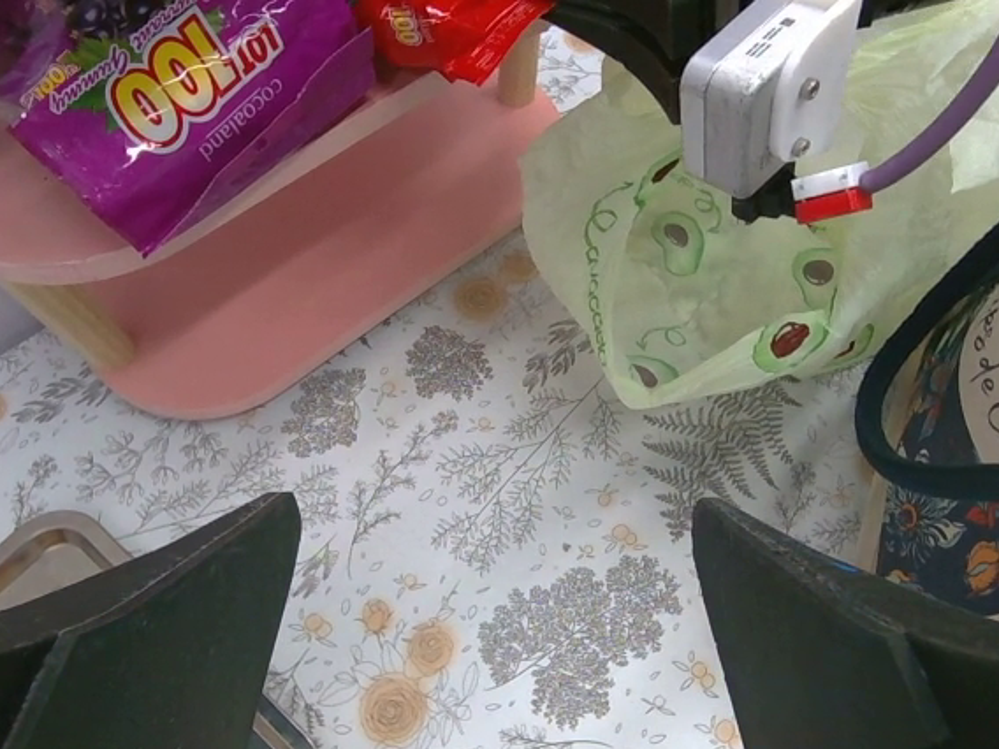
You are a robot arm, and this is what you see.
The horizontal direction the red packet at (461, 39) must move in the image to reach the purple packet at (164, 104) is left.
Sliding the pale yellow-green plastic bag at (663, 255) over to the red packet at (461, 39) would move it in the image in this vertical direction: up.
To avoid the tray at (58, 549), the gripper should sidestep right.
